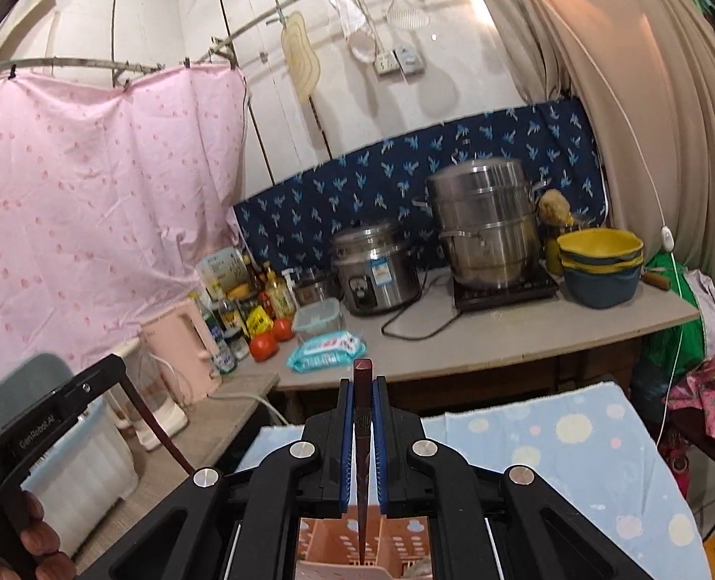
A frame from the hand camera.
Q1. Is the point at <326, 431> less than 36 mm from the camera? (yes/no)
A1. No.

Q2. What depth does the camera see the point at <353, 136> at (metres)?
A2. Roughly 1.139 m.

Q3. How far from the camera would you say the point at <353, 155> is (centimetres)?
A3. Roughly 105.6 cm.

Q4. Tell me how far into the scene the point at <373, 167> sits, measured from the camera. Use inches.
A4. Roughly 41.6 in.

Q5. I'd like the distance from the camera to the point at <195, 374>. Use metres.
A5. Roughly 0.690 m.

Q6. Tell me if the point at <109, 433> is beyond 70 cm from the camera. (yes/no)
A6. No.

